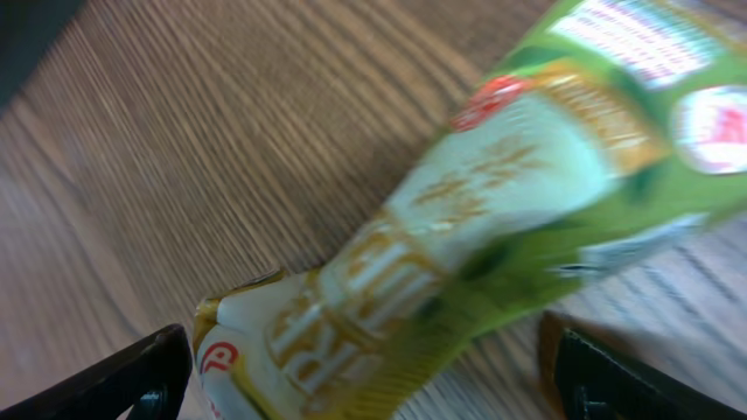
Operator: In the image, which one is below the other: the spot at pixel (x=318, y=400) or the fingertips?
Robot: the spot at pixel (x=318, y=400)
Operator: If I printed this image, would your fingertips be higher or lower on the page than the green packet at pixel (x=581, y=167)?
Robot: lower
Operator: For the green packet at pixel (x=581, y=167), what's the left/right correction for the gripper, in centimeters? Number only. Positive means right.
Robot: +3.6
